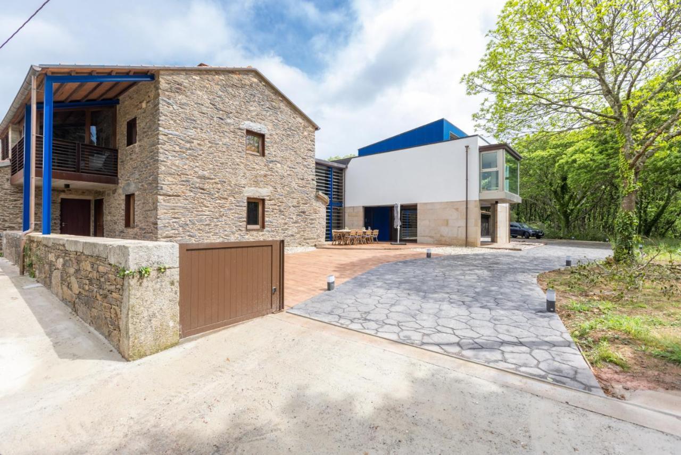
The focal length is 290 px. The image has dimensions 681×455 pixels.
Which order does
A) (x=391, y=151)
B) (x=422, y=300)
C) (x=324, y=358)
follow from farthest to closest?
(x=391, y=151) > (x=422, y=300) > (x=324, y=358)

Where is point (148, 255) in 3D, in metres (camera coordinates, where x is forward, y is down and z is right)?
(3.28, 0.31, -2.16)

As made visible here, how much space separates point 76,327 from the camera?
168 inches

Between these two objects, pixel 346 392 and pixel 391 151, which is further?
pixel 391 151

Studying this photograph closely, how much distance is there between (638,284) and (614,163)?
1587 centimetres

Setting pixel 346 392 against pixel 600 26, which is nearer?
pixel 346 392

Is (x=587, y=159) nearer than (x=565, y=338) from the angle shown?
No

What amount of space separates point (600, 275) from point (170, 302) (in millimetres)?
8056

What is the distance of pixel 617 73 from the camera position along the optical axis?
7234mm

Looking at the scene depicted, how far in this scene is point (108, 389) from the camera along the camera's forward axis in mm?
2742

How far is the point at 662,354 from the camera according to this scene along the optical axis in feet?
10.0

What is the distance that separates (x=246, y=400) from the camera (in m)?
2.52

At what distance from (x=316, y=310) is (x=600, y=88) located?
9.90 meters

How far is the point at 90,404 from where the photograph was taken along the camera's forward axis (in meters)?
2.53

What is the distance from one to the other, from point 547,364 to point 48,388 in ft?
16.2

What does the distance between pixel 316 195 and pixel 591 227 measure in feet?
82.2

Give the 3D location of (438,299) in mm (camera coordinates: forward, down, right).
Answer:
(5266, 1289, 1759)

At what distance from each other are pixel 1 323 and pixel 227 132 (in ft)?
27.2

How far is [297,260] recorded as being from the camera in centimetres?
1007

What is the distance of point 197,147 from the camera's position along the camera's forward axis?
398 inches

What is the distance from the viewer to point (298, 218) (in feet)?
44.7

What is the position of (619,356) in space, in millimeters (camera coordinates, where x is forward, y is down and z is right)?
(3045, 1344, 2908)

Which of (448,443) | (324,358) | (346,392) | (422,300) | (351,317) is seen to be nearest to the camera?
(448,443)
